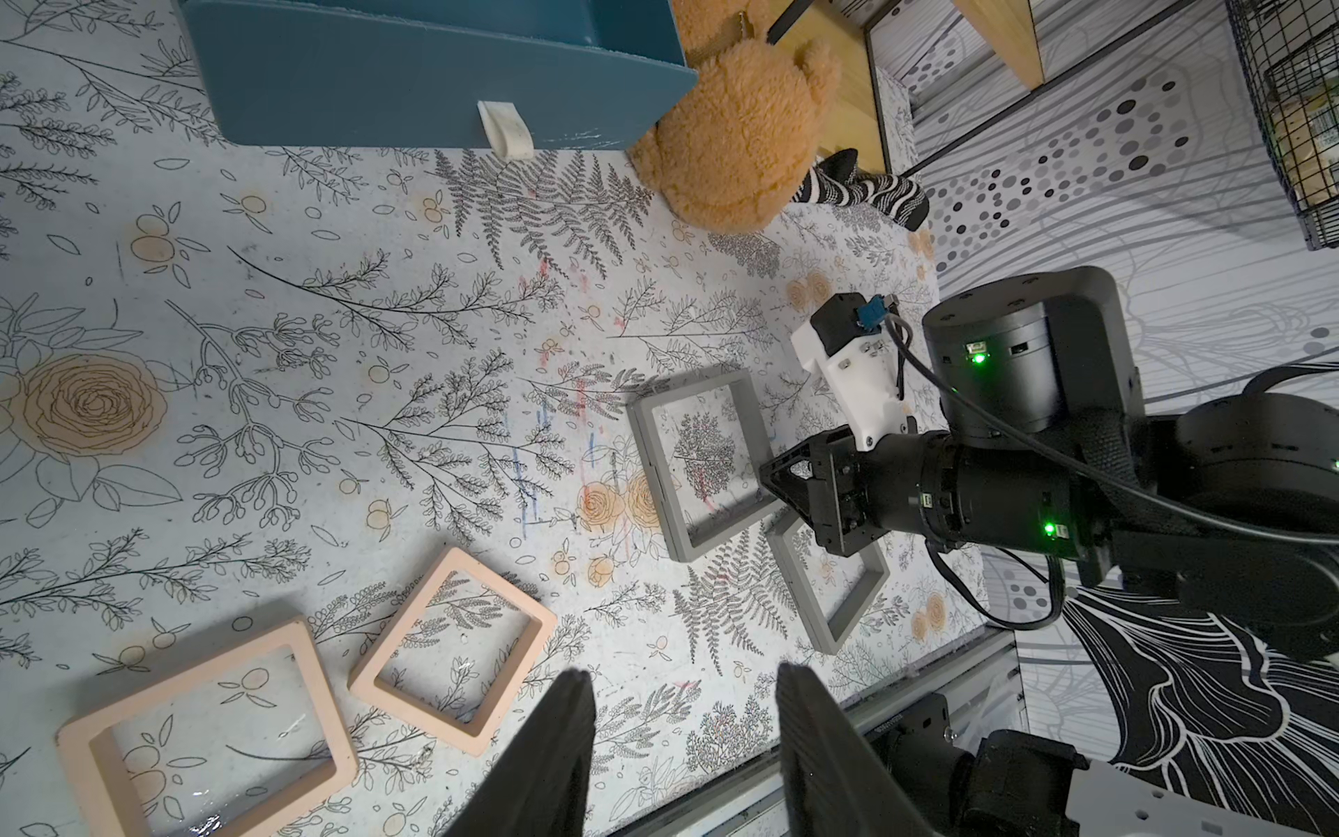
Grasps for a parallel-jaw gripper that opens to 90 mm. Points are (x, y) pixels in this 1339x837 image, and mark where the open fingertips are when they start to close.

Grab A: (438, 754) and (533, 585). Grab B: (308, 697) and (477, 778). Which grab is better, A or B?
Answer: A

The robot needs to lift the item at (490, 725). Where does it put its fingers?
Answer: [[381, 599], [528, 686]]

